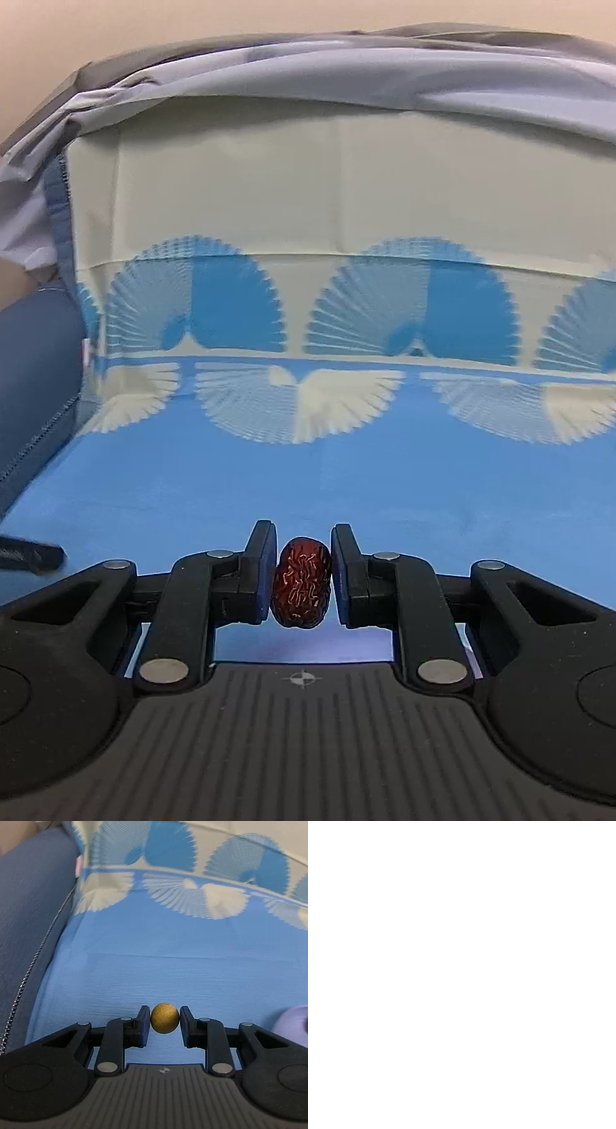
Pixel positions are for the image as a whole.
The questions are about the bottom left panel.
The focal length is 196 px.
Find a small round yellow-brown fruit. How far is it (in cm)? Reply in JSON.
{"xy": [165, 1018], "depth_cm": 13.7}
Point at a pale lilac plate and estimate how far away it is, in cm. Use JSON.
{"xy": [292, 1021], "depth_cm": 25.9}
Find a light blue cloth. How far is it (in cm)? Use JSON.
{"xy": [172, 971], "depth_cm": 31.6}
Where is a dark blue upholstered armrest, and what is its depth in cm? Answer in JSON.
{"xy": [6, 935], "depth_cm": 18.8}
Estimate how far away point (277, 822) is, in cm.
36.2
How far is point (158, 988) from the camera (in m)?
0.292
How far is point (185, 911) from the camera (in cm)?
41.7
